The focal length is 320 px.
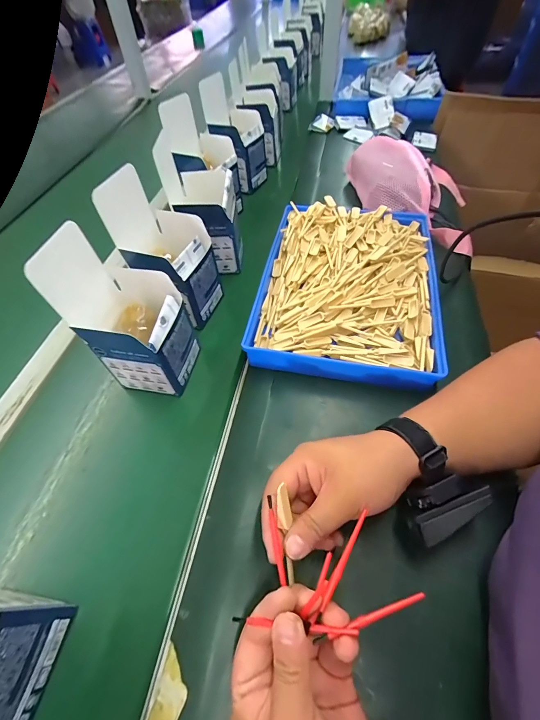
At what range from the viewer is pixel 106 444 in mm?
370

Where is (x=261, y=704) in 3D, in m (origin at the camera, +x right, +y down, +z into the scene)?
(-0.005, 0.213, 0.198)

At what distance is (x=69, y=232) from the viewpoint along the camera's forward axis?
31.0cm

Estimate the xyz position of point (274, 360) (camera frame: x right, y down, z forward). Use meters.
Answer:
(0.005, 0.000, 0.386)

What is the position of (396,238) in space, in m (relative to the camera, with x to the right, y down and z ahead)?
(0.191, -0.184, 0.484)

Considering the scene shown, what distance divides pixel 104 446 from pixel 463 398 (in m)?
0.379

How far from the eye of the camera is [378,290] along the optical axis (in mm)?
434

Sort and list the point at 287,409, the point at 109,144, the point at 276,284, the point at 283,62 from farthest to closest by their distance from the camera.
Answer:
the point at 109,144 > the point at 283,62 > the point at 276,284 > the point at 287,409

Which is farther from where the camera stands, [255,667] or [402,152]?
[402,152]

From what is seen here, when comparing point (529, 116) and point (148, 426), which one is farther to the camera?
point (529, 116)

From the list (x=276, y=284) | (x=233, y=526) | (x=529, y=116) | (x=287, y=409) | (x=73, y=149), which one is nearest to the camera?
(x=233, y=526)

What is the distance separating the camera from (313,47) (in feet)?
4.009

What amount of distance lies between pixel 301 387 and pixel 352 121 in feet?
2.559

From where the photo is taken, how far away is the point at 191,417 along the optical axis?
406mm

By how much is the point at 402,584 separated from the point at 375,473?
0.362ft

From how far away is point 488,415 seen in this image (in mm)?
280

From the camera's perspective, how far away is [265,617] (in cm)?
21.5

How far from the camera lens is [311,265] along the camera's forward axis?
0.476 meters

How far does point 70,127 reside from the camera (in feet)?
4.049

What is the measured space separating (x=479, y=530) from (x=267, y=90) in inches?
33.91

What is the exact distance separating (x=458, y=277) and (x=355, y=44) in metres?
1.465

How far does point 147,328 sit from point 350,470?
25.8 centimetres

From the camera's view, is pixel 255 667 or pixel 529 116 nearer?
pixel 255 667
